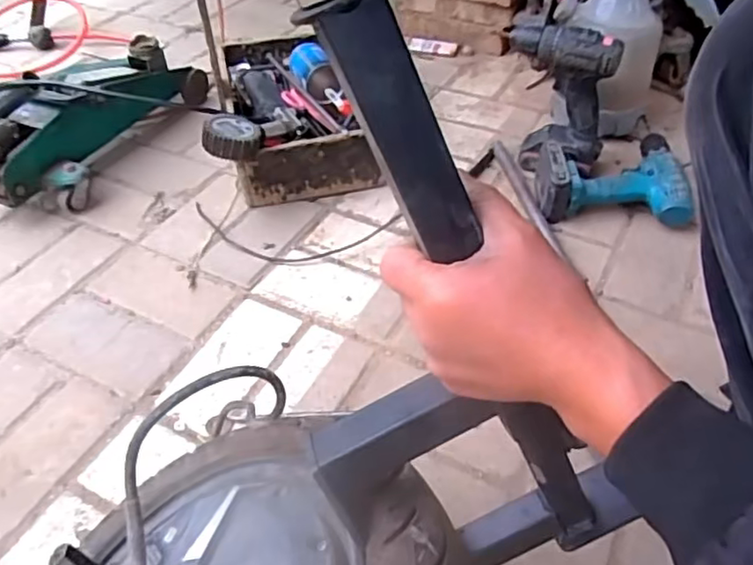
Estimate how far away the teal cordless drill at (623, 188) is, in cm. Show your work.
Edges: (534, 181), (688, 181)
Actual size ~ 21.9 cm
Size in the image = 688 - 534 = 154 px
Focal length ~ 630 px
Distance from the camera = focal length * actual size / size in the image = 630 * 21.9 / 154 = 89.6 cm
